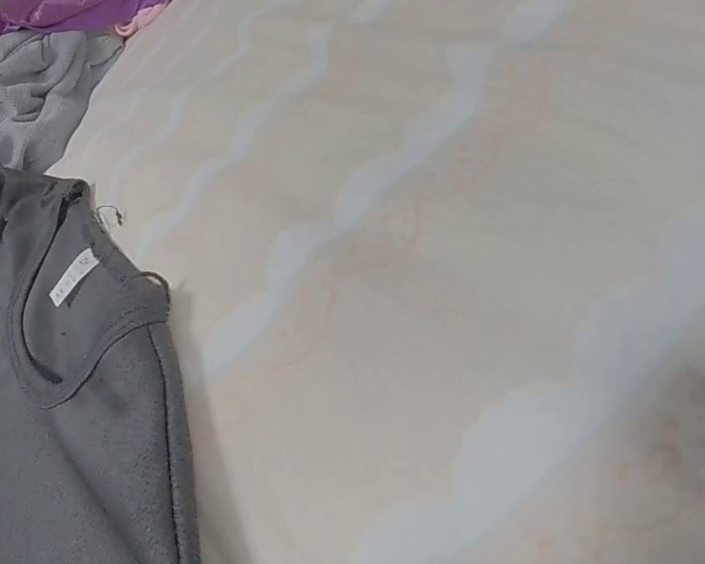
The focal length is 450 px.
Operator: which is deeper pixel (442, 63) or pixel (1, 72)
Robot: pixel (1, 72)
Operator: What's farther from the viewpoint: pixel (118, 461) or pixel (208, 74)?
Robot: pixel (208, 74)
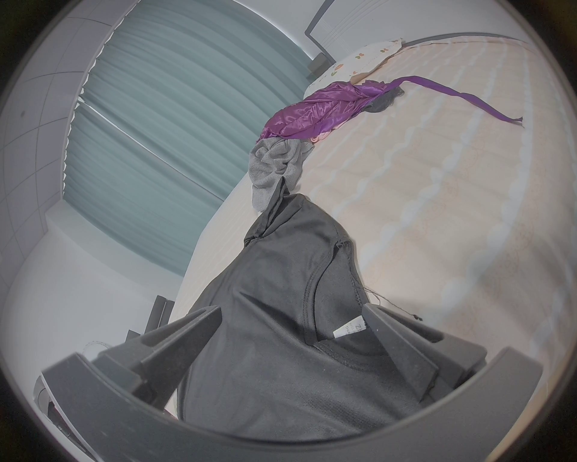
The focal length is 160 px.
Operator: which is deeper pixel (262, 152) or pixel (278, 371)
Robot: pixel (262, 152)
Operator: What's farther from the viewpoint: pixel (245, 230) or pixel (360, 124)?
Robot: pixel (245, 230)
